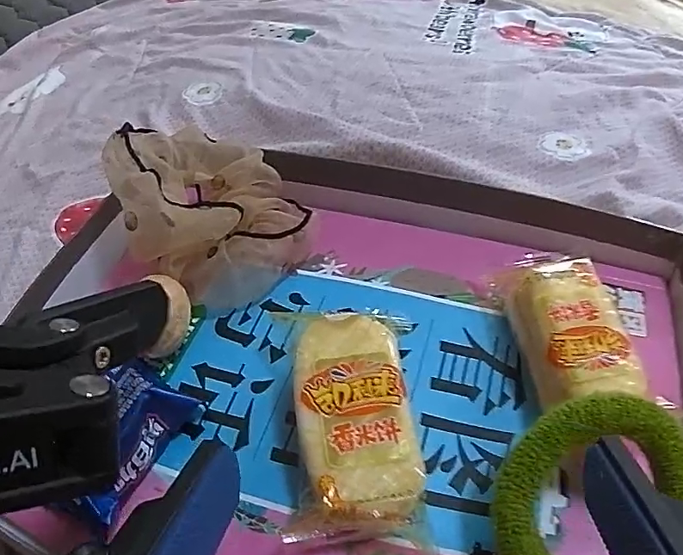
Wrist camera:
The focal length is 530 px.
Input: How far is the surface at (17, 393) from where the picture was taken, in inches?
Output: 3.4 in
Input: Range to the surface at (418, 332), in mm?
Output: 227 mm
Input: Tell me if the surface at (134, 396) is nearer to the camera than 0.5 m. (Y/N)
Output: Y
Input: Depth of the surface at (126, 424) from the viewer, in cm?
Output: 17.3 cm
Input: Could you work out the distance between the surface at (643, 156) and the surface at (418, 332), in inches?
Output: 8.8 in
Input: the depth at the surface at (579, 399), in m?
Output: 0.156 m
